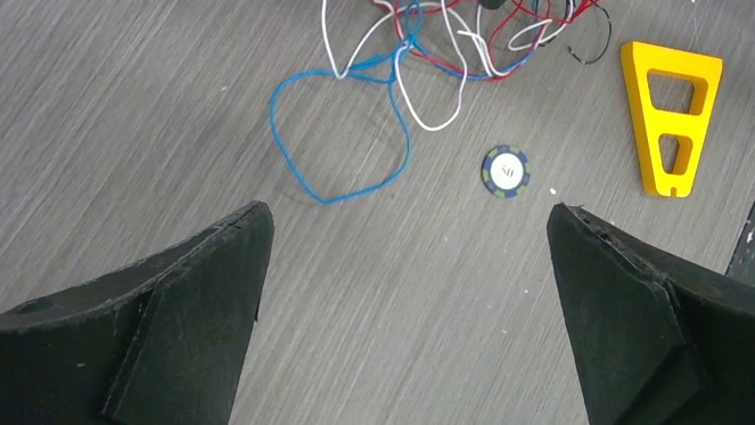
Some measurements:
Input: In a per-half count of items, which half's total, right or left, does the poker chip seen at [506, 168] not add to?
Output: Left
Input: A person stands opposite the camera, facing it. Is 'reach right from the yellow triangle' the right advice for getting the poker chip seen at [506, 168]?
Output: Yes
Input: To make more packing room between the gripper and the yellow triangle, which direction should the yellow triangle be pushed, as seen from the camera, right or left?
Output: Right
Input: Counting pixel rows from the top of the image, which of the poker chip seen at [506, 168] or the yellow triangle has the higher row index?
Output: The poker chip
